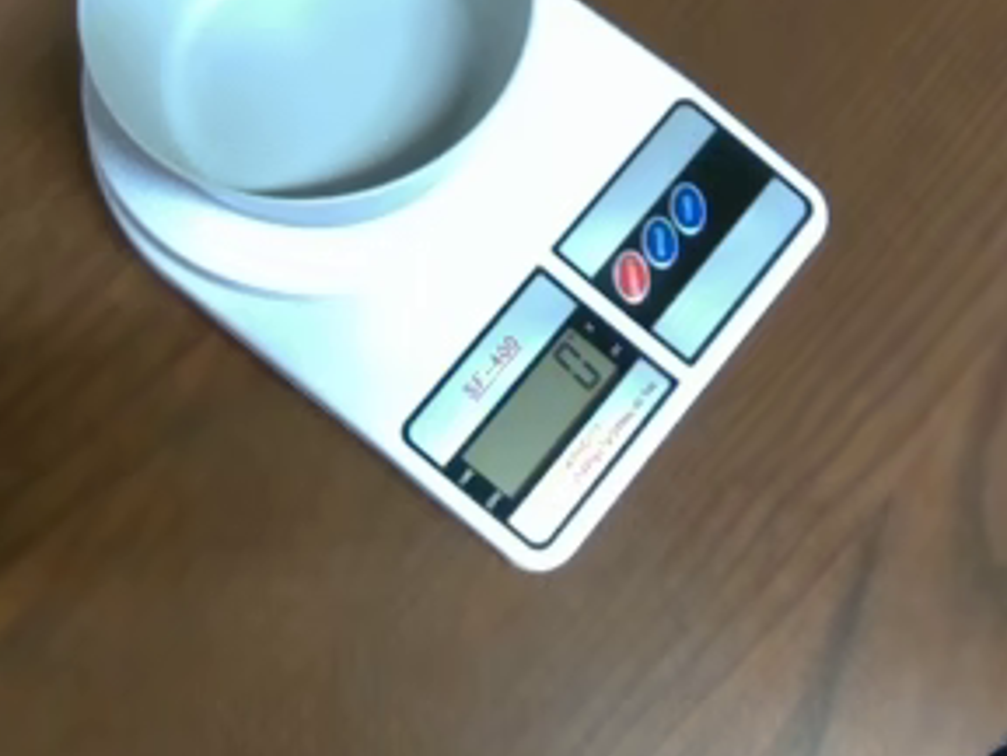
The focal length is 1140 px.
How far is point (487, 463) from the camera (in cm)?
33.5
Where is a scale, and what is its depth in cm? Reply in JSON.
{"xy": [505, 323], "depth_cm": 34.2}
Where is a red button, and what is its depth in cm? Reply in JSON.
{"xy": [631, 271], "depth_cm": 34.9}
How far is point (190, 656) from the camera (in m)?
0.341
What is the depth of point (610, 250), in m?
0.349
